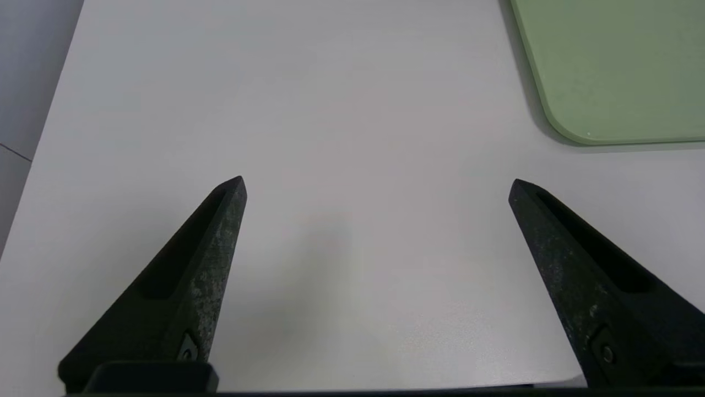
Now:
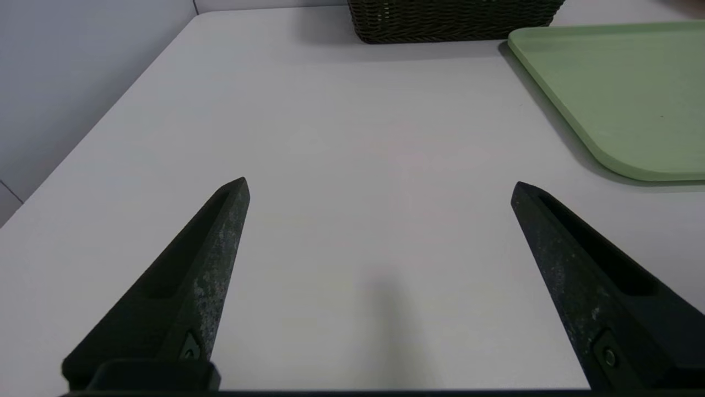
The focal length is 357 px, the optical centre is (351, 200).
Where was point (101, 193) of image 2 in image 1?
[104, 154]
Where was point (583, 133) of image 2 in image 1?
[543, 92]
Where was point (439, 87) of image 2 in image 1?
[419, 18]
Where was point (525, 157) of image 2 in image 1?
[487, 115]
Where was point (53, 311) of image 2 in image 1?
[104, 270]
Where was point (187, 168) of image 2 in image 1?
[178, 125]
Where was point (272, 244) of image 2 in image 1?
[269, 208]
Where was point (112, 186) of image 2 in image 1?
[111, 145]
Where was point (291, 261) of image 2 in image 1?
[286, 224]
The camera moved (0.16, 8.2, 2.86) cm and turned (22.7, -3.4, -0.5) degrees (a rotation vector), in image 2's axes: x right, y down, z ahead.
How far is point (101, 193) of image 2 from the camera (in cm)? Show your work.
Match in image 1: (104, 154)
Lens distortion: small
Corrected for the turn = (104, 154) rotated by (-22.7, 3.4, 0.5) degrees = (128, 295)
Disparity in y = 295 − 193 = 102 px
Pixels from centre = 295 − 200 = 95 px
Depth = (focal length × move down − pixels from centre × move ahead) / disparity = (357 × 8.2 − 95 × 2.86) / 102 = (2927.4 − 271.7) / 102 = 2655.7 / 102 = 26.0 cm
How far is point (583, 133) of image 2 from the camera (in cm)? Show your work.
Match in image 1: (543, 92)
Lens distortion: small
Corrected for the turn = (543, 92) rotated by (-22.7, 3.4, 0.5) degrees = (564, 237)
Disparity in y = 237 − 133 = 104 px
Pixels from centre = 237 − 200 = 37 px
Depth = (focal length × move down − pixels from centre × move ahead) / disparity = (357 × 8.2 − 37 × 2.86) / 104 = (2927.4 − 105.82) / 104 = 2821.58 / 104 = 27.1 cm
